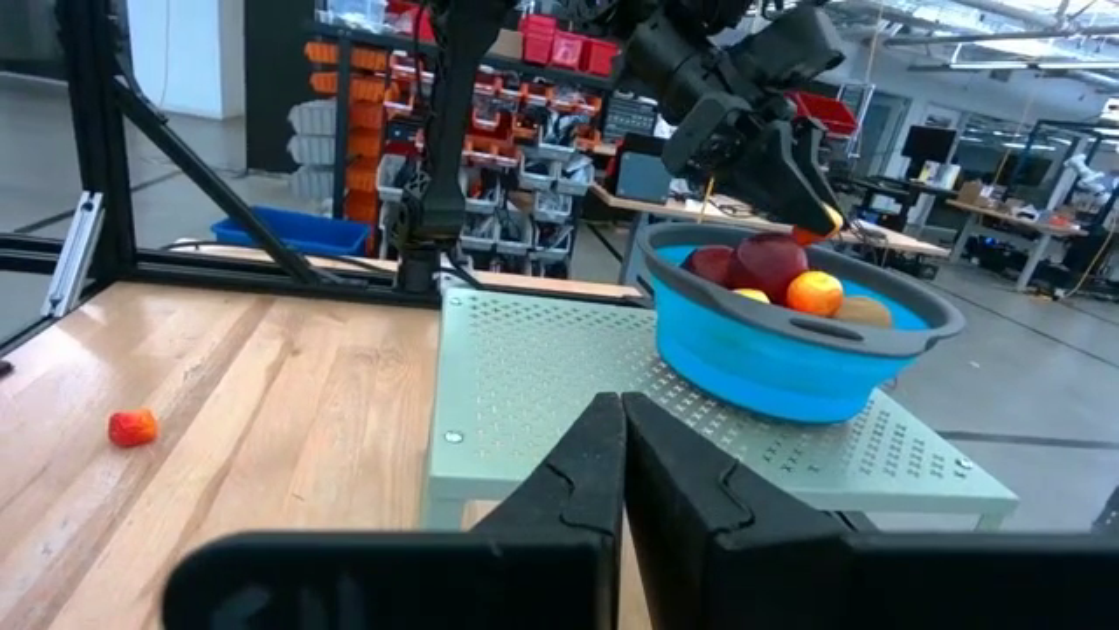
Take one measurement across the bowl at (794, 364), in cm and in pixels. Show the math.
Actual size ~ 14.2 cm
Opposite edges: (654, 299), (915, 358)
Size in the image = sqrt((915 - 654)**2 + (358 - 299)**2) = 268 px
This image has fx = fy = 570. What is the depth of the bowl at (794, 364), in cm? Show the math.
Distance = focal length * actual size / size in the image = 570 * 14.2 / 268 = 30.2 cm
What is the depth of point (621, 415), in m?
0.093
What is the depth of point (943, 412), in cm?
288.1
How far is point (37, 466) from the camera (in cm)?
40.2
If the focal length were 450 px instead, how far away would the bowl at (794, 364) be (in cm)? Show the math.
Distance = focal length * actual size / size in the image = 450 * 14.2 / 268 = 23.8 cm
